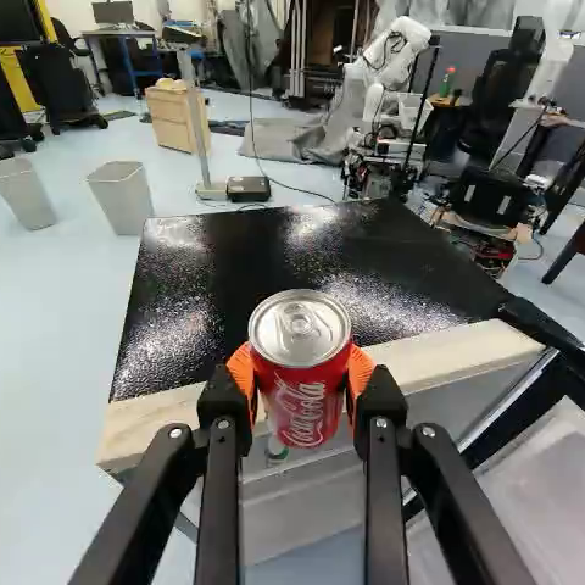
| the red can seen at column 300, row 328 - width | 51 millimetres |
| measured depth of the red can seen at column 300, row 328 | 164 millimetres |
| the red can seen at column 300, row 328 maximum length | 109 millimetres |
